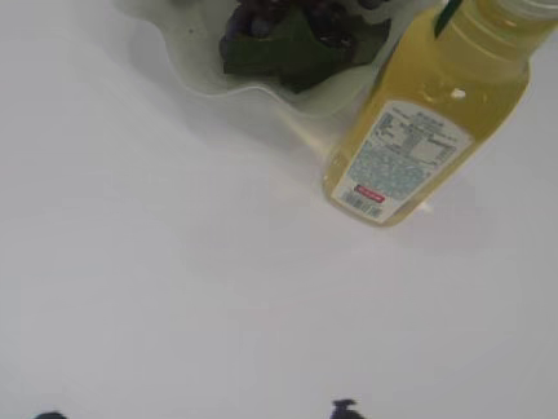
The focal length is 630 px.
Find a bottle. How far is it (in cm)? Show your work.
Location: (454, 78)
Edge pixels: (389, 61), (497, 127)
Size in pixels = sqrt((497 - 389)**2 + (127 - 61)**2) = 127 px
Physical size ~ 5.6 cm
Distance from the camera = focal length * physical size / size in pixels = 630 * 5.6 / 127 = 27.8 cm
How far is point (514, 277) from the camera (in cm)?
40.2
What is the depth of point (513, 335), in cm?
39.3
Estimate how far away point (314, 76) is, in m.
0.406
